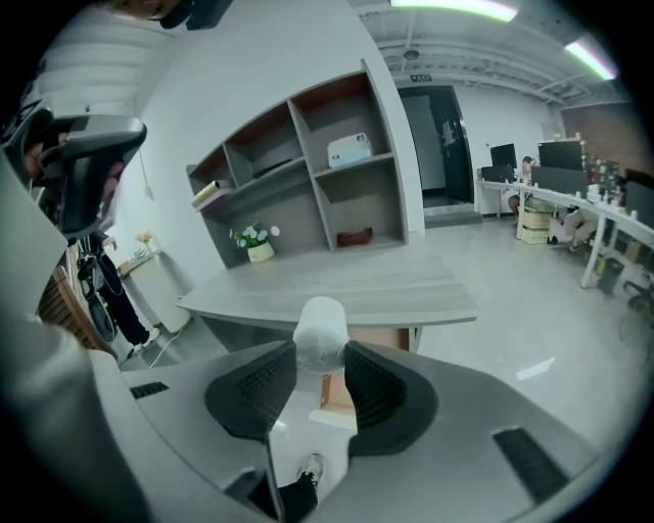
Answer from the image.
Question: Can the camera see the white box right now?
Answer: Yes

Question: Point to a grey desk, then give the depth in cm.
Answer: (346, 291), 31cm

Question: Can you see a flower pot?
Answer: Yes

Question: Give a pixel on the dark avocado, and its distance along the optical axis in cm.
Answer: No dark avocado in view

